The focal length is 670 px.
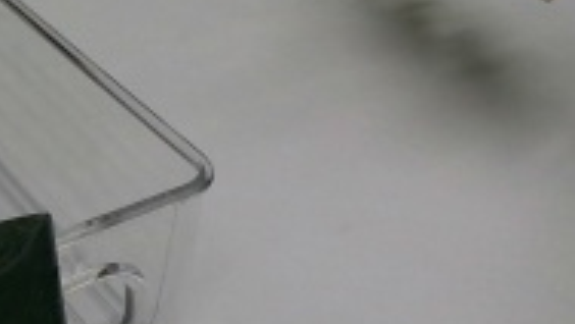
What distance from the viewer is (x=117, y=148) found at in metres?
0.193

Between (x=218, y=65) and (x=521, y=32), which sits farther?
(x=521, y=32)

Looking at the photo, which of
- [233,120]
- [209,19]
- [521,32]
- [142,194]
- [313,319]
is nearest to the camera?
[142,194]

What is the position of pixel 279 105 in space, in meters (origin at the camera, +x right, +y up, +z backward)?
(-0.003, 0.027, -0.336)

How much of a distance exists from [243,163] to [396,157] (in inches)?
2.98

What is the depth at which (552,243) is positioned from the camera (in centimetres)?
28.4

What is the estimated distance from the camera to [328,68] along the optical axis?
37.8 cm

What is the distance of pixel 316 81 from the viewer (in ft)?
1.195

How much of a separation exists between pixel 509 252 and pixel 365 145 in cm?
8.6

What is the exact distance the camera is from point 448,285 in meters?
0.250

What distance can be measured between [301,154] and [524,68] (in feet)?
0.664

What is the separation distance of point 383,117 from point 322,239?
0.109m

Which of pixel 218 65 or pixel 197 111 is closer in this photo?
pixel 197 111

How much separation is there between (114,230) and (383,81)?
259 millimetres

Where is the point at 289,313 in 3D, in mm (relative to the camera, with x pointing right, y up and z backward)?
(1, -52, -224)

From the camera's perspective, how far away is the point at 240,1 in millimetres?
427

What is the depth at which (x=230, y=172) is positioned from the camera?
283 millimetres

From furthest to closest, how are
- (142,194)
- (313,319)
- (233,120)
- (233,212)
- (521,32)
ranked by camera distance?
(521,32) > (233,120) > (233,212) > (313,319) > (142,194)

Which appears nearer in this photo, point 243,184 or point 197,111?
point 243,184

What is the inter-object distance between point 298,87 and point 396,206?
99 mm

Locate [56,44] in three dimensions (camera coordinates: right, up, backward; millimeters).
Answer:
(-65, 33, -198)

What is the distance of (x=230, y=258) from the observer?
0.793 feet

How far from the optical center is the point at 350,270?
247mm
